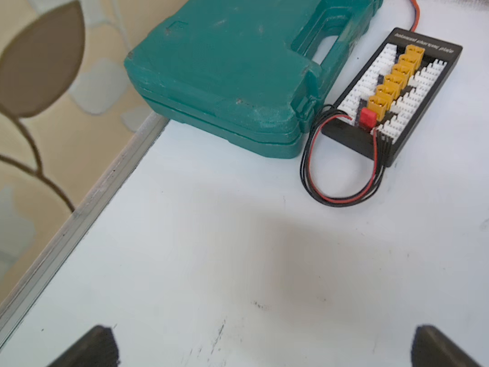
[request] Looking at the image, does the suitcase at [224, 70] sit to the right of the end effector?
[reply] No.
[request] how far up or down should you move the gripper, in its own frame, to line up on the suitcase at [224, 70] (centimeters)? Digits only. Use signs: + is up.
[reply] 4.0
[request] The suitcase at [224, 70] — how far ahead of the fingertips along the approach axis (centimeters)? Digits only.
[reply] 20.5
